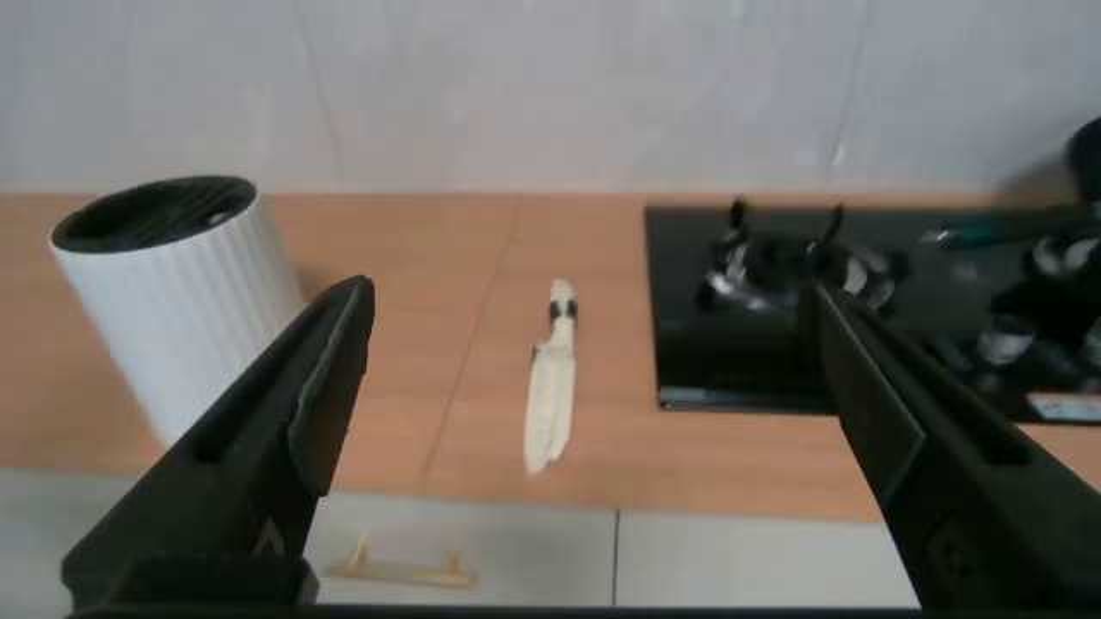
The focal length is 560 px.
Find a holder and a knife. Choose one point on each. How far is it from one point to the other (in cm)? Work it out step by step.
Holder: pixel (172, 301), depth ≈ 39.6 cm
Knife: pixel (551, 380), depth ≈ 51.9 cm
Difference in the image plane ≈ 27.8 cm
Depth difference = 51.9 − 39.6 = 12.3 cm
Distance = √(difference in the image plane² + depth difference²) = √(27.8² + 12.3²) = 30.4 cm
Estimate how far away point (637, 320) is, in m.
0.605
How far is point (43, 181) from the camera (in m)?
1.042
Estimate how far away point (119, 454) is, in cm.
48.2
